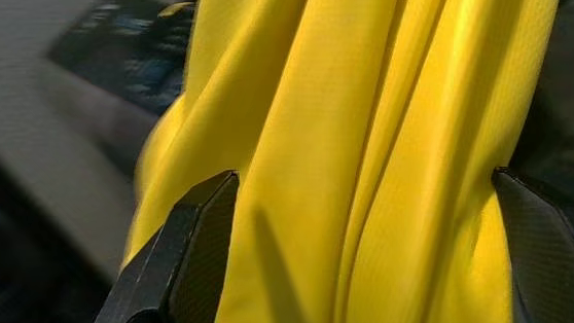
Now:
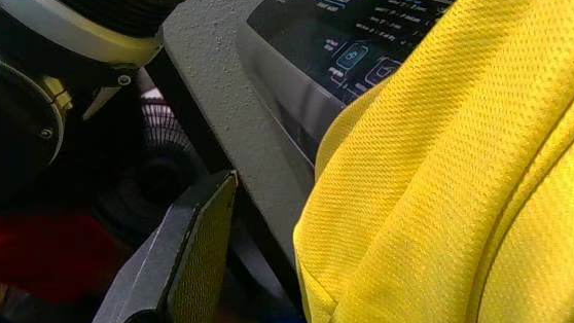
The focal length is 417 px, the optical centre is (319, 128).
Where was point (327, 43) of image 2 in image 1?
[131, 64]
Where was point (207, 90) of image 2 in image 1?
[8, 137]
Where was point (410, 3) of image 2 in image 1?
hidden
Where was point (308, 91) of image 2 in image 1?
[114, 109]
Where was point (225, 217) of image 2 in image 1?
on the gripper
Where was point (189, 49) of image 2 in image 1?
out of view
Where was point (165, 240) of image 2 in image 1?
on the gripper
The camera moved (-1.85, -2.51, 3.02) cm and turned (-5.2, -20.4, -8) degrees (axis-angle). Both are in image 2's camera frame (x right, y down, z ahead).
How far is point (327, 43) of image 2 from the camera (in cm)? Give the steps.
Match in image 1: (131, 64)
Lens distortion: small
With the camera's turn undone = (131, 64) rotated by (5.2, 20.4, 8) degrees = (301, 17)
Parallax in x = 301 − 327 = -26 px
Pixels from centre = 301 − 319 = -18 px
Depth = (focal length × move right − pixels from centre × move ahead) / parallax = (417 × (-1.85) − (-18) × 3.02) / (-26) = (-771.45 − (-54.36)) / (-26) = -717.09 / (-26) = 27.6 cm
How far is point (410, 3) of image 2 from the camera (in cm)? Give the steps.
Match in image 1: hidden, so can't triangulate
Depth ≈ 23.8 cm
